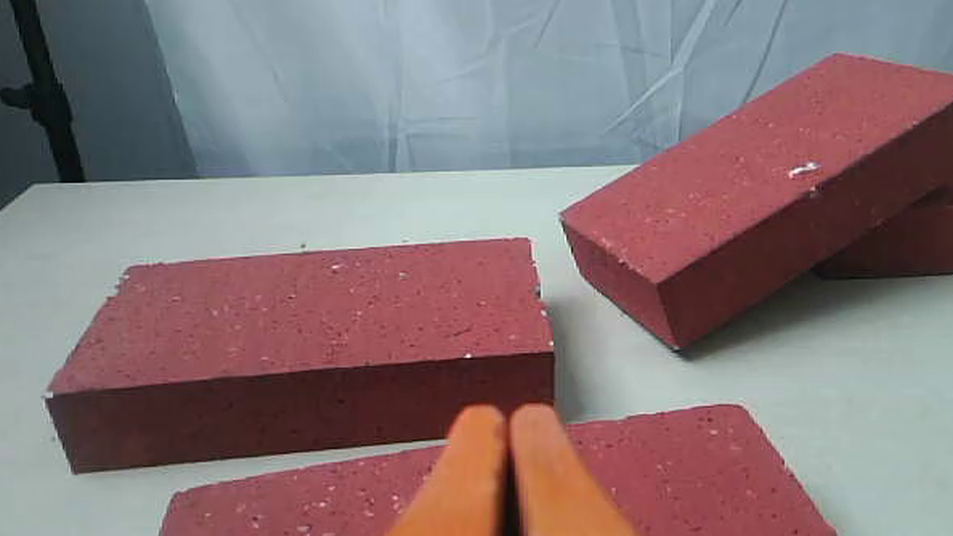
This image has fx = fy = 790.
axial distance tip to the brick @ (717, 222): 32.2 cm.
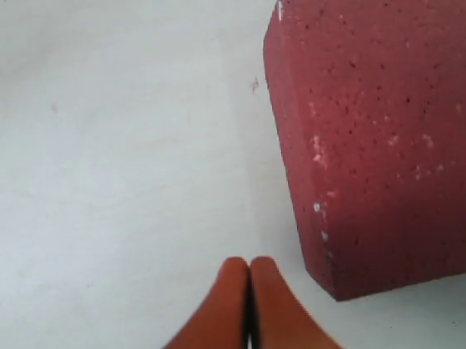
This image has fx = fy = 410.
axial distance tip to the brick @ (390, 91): 5.4 cm.
